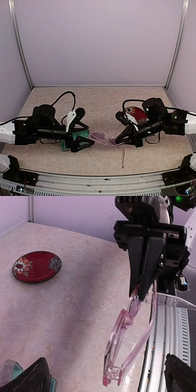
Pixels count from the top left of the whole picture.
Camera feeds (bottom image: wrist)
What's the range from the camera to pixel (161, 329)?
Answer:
Approx. 35.1 cm
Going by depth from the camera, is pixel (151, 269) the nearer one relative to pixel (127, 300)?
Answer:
Yes
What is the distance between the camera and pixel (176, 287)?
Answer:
Approx. 48.1 cm
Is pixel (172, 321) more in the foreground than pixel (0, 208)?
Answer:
Yes
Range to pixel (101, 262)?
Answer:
Approx. 50.4 cm
